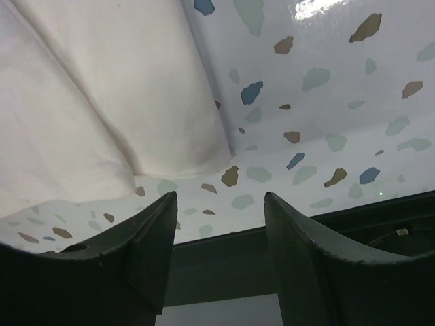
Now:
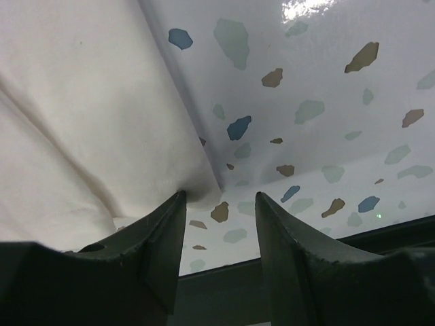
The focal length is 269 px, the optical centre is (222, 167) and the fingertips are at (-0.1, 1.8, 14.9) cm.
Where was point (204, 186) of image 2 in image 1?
[216, 149]
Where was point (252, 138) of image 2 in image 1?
[263, 103]
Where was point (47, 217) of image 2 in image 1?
[77, 169]
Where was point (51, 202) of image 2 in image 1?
[81, 154]
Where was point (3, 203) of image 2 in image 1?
[40, 153]
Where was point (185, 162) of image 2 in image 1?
[200, 125]
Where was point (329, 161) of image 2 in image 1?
[333, 130]
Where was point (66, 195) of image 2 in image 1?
[95, 148]
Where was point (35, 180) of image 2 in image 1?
[69, 133]
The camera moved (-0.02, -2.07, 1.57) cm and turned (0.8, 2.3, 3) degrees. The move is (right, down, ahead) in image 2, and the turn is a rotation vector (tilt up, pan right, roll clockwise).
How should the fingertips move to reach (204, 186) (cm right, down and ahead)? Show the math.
Match in image 1: (216, 149)
Lens distortion: small
With the camera's turn undone = (216, 149) rotated by (-0.8, -2.3, -3) degrees = (204, 153)
Shift in y = 153 − 186 = -33 px
Pixels from centre = 153 − 167 = -14 px
Depth = (focal length × move down − pixels from centre × move ahead) ÷ shift = (269 × (-2.07) − (-14) × 1.57) ÷ (-33) = (-556.83 − (-21.98)) ÷ (-33) = -534.85 ÷ (-33) = 16.2 cm
Right of the camera = (x − centre x) × depth ÷ focal length = (204 − 222) × 16.2 ÷ 269 = -1.1 cm
Down from the camera = (y − centre y) × depth ÷ focal length = (186 − 167) × 16.2 ÷ 269 = 1.1 cm
Offset = (right, down, depth) − fingertips = (-1.1, 1.1, 16.2) − (-0.1, 1.8, 14.9) = (-1.0, -0.7, 1.3) cm
Between the fingers? maybe
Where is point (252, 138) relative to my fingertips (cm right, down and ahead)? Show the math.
Match in image 1: (263, 103)
Lens distortion: small
With the camera's turn undone = (263, 103) rotated by (-0.8, -2.3, -3) degrees = (249, 106)
Shift in y = 106 − 138 = -32 px
Pixels from centre = 106 − 167 = -61 px
Depth = (focal length × move down − pixels from centre × move ahead) ÷ shift = (269 × (-2.07) − (-61) × 1.57) ÷ (-32) = (-556.83 − (-95.77)) ÷ (-32) = -461.06 ÷ (-32) = 14.4 cm
Right of the camera = (x − centre x) × depth ÷ focal length = (252 − 222) × 14.4 ÷ 269 = 1.6 cm
Down from the camera = (y − centre y) × depth ÷ focal length = (138 − 167) × 14.4 ÷ 269 = -1.6 cm
Offset = (right, down, depth) − fingertips = (1.6, -1.6, 14.4) − (-0.1, 1.8, 14.9) = (1.7, -3.4, -0.5) cm
Between the fingers? no
